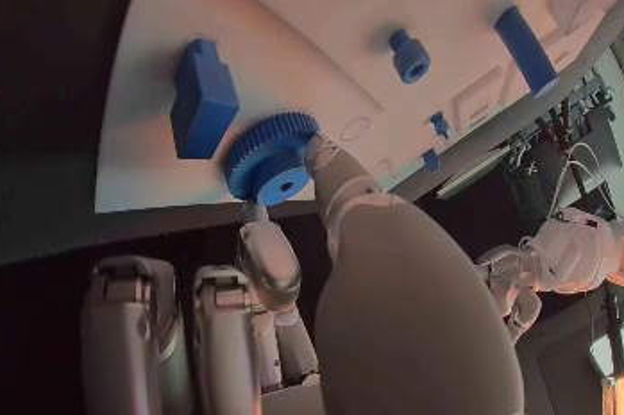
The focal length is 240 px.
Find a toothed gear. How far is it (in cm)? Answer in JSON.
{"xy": [267, 163], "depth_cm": 11.9}
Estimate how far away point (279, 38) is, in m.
0.071
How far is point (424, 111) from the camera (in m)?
0.180
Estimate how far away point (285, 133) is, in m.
0.109
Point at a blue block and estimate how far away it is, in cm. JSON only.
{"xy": [204, 110], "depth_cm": 5.6}
